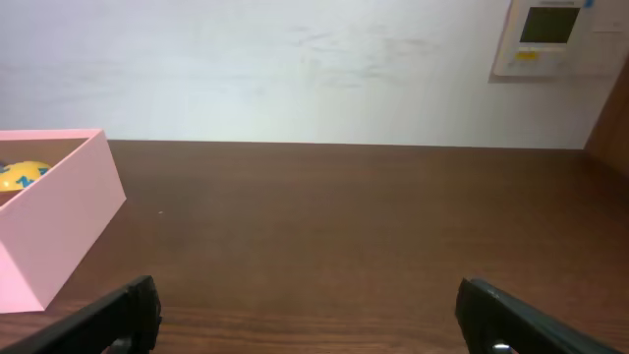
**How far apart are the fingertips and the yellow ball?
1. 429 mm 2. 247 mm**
1

